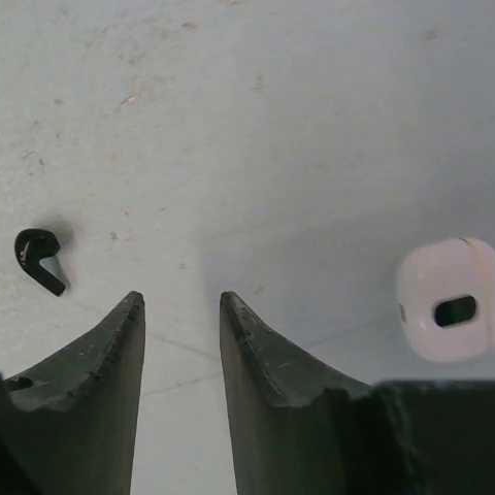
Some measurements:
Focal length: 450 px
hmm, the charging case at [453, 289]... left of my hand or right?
Right.
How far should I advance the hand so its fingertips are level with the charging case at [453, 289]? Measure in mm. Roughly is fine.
Roughly 22 mm.
